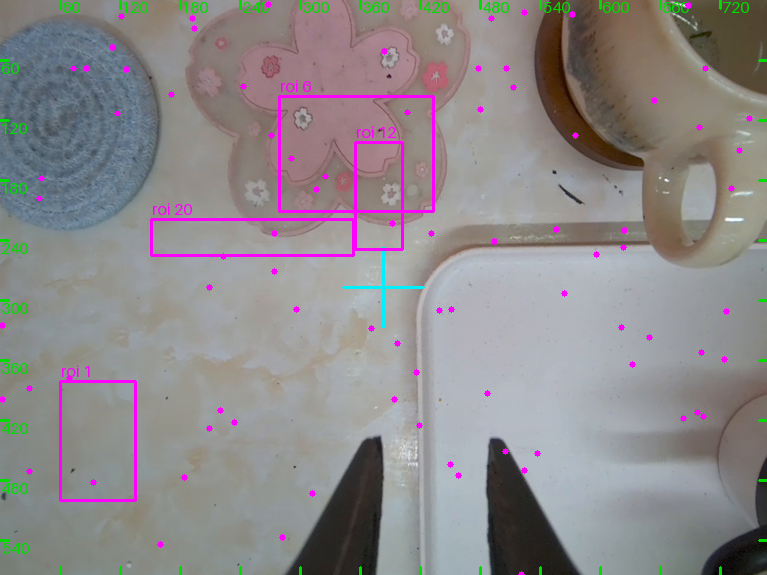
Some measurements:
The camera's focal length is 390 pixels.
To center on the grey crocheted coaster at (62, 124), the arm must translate left.
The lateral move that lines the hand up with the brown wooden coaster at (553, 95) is 6.4 centimeters right.
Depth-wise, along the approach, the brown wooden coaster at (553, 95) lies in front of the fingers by 14.6 centimeters.
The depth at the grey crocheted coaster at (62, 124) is 21.8 centimeters.
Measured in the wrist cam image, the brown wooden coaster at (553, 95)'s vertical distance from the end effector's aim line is 5.7 centimeters up.
